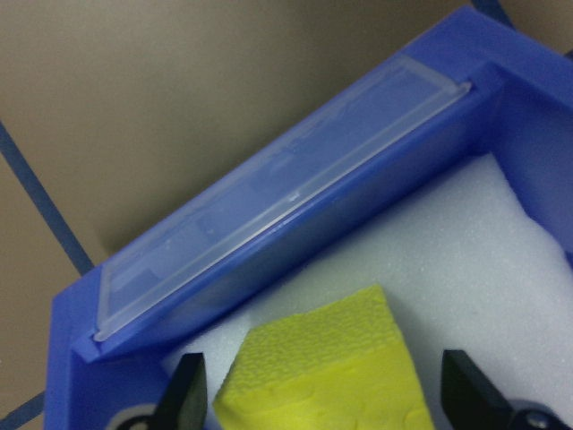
Prompt: I want to know how far the block at pixel 326,376 is from pixel 146,356. Round it. Tell me briefly.
Response: The estimated distance from pixel 146,356 to the block at pixel 326,376 is 4in.

Prompt: How far away from the viewer does the block at pixel 326,376 sit? Round it. Tell me briefly.
Response: Along the camera's viewing axis, the block at pixel 326,376 is 5in out.

Prompt: Pixel 15,372 or pixel 498,142, which one's closer? Tell me briefly.
Response: Looking at pixel 498,142 and pixel 15,372, the camera sits closer to pixel 498,142.

Prompt: Does pixel 474,18 lie farther from the camera than pixel 146,356? Yes or no?
Response: no

Prompt: Would pixel 14,113 be more than 20in from the camera in this shot? Yes or no?
Response: no

Prompt: How far does pixel 268,110 lie from the point of view of this shot? Round it. Tell me briefly.
Response: Pixel 268,110 has a depth from the camera of 8in.

Prompt: How far do you reckon pixel 498,142 is from pixel 268,110? Round it. Tell me briefly.
Response: distance from pixel 498,142 to pixel 268,110 is roughly 4in

Prompt: Let me know the depth of pixel 183,323. Round it. Tell me briefly.
Response: The z-distance from the camera to pixel 183,323 is 7in.

